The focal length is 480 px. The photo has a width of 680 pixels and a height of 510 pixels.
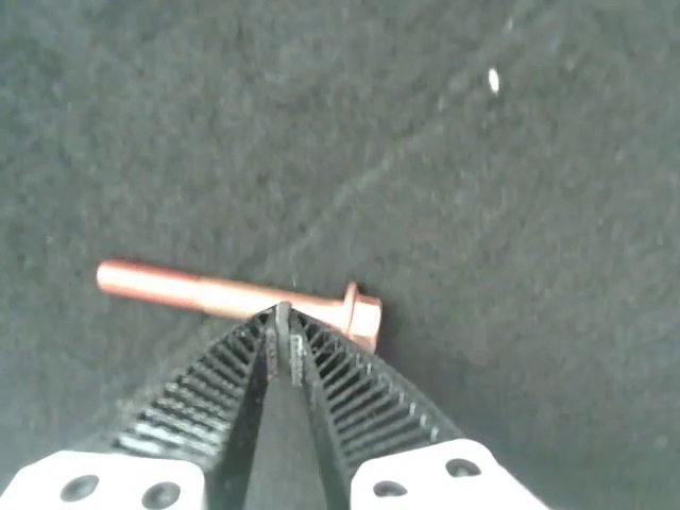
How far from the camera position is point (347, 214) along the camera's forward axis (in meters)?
0.120

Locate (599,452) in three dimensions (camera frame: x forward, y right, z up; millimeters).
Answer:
(137, 74, -56)

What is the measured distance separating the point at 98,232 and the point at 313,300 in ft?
0.194

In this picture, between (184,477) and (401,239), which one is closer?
(184,477)

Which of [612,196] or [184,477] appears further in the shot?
[612,196]

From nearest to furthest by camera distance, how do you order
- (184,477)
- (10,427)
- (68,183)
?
(184,477)
(68,183)
(10,427)

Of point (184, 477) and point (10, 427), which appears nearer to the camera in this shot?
point (184, 477)

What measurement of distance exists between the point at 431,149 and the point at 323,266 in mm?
40

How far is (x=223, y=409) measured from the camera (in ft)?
0.293

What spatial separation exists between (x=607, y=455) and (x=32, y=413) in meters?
0.172

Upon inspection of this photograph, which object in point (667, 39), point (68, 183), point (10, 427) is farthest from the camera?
point (10, 427)

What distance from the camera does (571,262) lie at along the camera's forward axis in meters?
0.121

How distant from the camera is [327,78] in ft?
0.363

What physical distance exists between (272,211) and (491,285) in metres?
0.059

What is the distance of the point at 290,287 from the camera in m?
0.128

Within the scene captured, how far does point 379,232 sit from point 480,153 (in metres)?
0.030

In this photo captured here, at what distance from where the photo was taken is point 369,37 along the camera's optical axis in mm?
106

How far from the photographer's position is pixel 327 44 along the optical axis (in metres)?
0.108

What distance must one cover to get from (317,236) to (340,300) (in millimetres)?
19

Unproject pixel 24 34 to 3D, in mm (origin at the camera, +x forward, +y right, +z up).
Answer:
(111, -73, 51)

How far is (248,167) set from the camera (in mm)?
118

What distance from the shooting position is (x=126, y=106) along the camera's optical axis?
0.376ft

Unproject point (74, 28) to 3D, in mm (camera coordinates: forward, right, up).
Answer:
(109, -60, 52)
